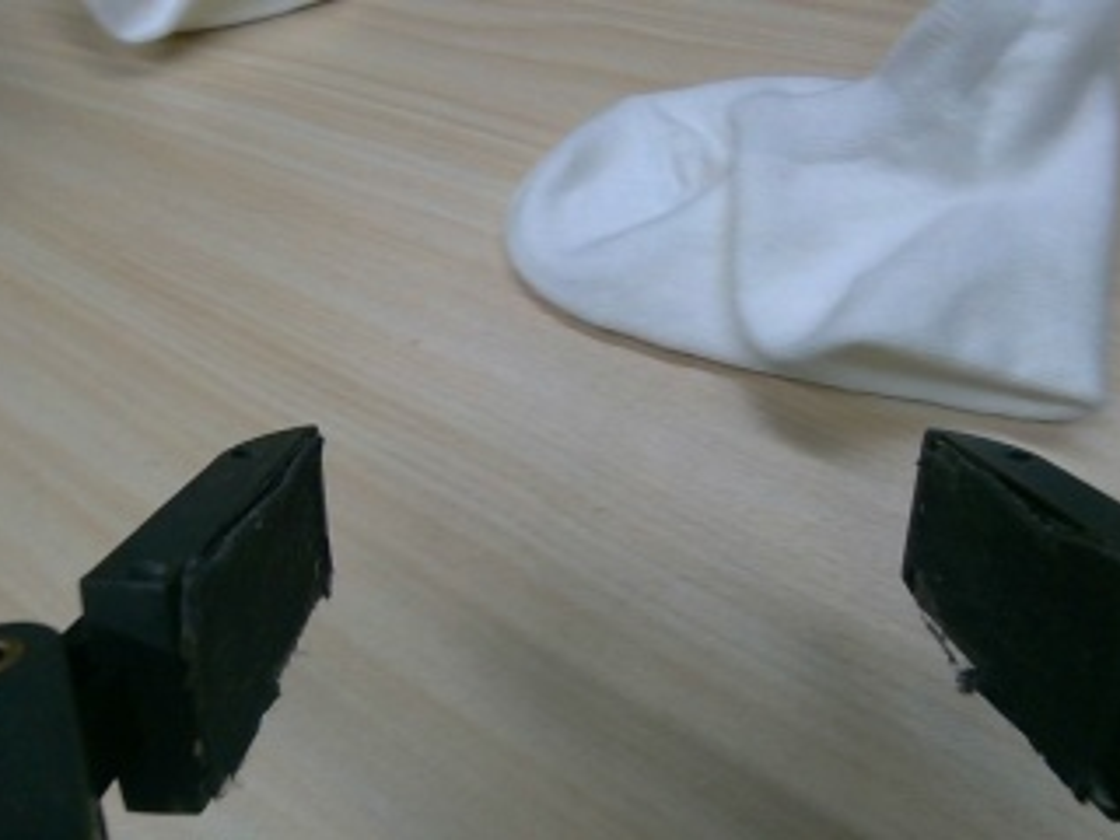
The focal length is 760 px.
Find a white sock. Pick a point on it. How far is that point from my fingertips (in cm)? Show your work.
Where the fingertips would meet: pixel (608, 464), depth: about 11.2 cm
White sock: pixel (845, 236), depth: about 13.6 cm
Ahead = object depth - fingertip depth = 13.6 - 11.2 = 2.4 cm
Right of the fingertips: about 4.4 cm
Down from the fingertips: about -3.9 cm
Straight-line distance = sqrt(ahead^2 + right^2 + down^2) = sqrt(2.4^2 + 4.4^2 + (-3.9)^2) = 6.4 cm
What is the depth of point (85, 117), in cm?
22.2
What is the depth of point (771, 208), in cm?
14.1
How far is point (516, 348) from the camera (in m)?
0.156
